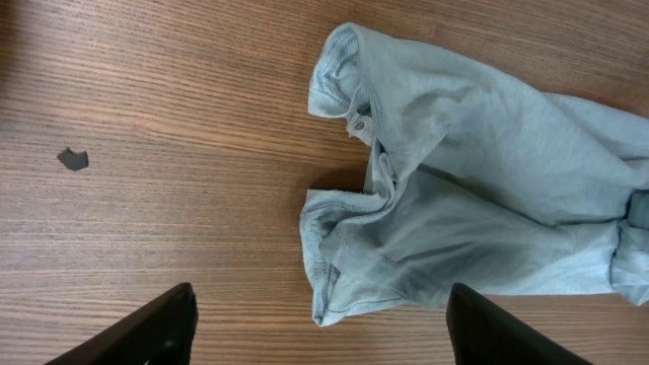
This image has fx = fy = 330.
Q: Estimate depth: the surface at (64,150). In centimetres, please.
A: 18.4
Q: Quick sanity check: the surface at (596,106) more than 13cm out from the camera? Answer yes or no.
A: yes
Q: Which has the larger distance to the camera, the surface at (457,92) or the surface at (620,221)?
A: surface at (620,221)
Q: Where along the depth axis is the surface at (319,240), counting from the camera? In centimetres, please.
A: 22.8
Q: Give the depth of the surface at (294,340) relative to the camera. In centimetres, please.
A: 28.1
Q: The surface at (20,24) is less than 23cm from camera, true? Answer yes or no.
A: yes
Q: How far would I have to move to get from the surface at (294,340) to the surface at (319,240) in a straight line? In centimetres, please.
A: 11.1
